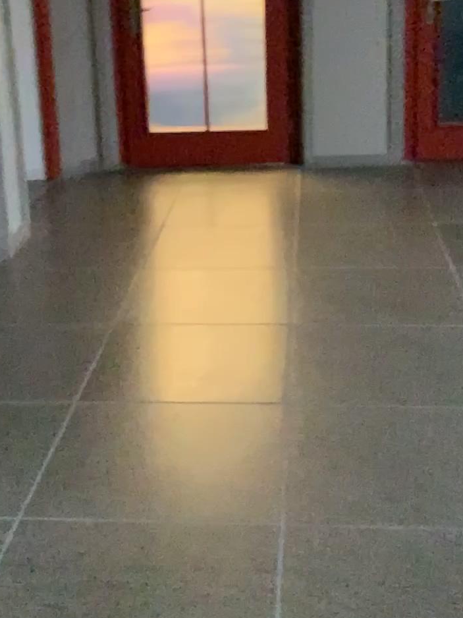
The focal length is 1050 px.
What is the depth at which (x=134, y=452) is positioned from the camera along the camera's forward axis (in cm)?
313

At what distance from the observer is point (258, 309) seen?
4190 mm

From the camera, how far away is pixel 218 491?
115 inches

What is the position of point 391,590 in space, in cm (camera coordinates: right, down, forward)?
(36, 63, 251)

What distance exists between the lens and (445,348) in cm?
378

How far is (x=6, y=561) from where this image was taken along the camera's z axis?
2.63 m

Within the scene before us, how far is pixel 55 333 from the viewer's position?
13.2 ft

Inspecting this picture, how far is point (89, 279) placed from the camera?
4.57 metres

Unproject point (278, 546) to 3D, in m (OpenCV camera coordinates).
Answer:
(0.11, 0.57, 2.68)

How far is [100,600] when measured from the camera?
2.49 m

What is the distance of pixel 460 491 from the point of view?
2893 millimetres
